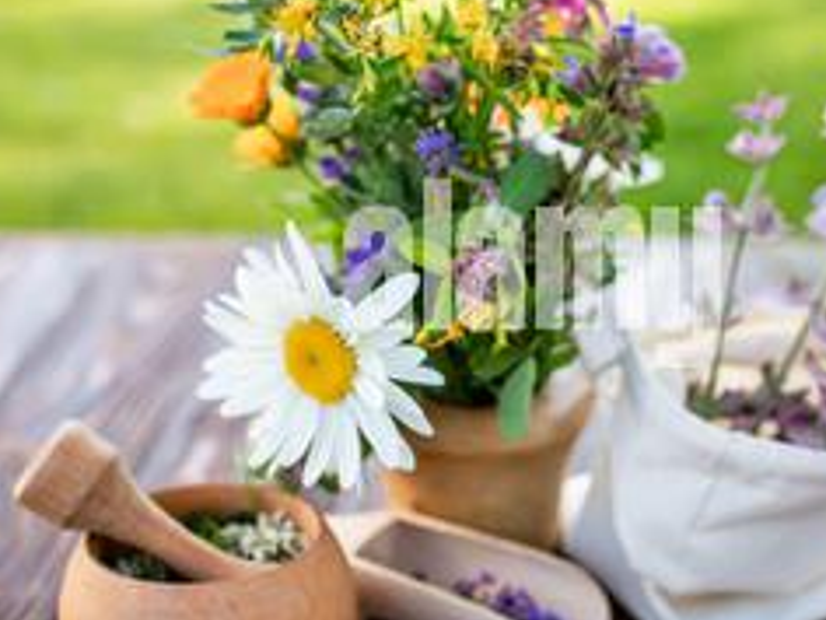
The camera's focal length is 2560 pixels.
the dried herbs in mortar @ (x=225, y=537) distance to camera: 0.758 metres
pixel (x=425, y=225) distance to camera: 0.739 metres
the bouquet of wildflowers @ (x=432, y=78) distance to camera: 0.731 metres
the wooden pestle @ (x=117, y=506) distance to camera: 0.723 metres
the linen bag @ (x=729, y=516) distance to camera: 0.773 metres
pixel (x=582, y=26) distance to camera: 0.743 metres
